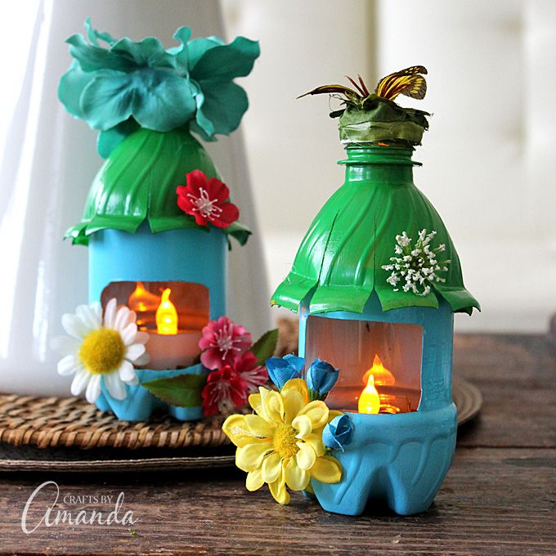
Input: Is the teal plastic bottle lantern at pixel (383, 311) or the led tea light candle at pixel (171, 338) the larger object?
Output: The teal plastic bottle lantern.
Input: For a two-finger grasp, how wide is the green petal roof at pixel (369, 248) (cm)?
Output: 7.7 cm.
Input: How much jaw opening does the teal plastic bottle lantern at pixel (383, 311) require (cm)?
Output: 8.4 cm.
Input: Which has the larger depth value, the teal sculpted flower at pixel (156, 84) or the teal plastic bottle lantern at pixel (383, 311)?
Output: The teal sculpted flower.
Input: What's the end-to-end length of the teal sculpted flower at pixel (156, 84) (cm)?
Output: 9.4 cm.
